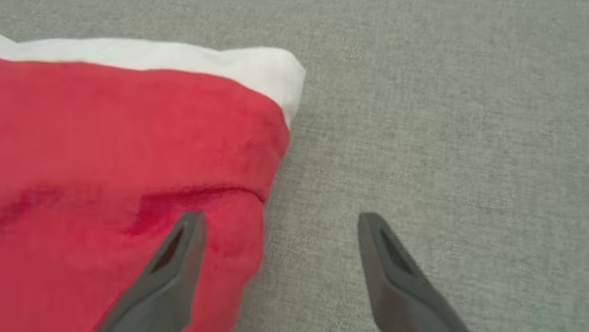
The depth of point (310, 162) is 17 centimeters.
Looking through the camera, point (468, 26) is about 21 centimeters away.
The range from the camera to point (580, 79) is 19 centimeters.
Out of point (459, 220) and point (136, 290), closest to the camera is point (136, 290).
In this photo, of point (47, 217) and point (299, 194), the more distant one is point (299, 194).
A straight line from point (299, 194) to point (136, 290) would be 9 centimeters long.
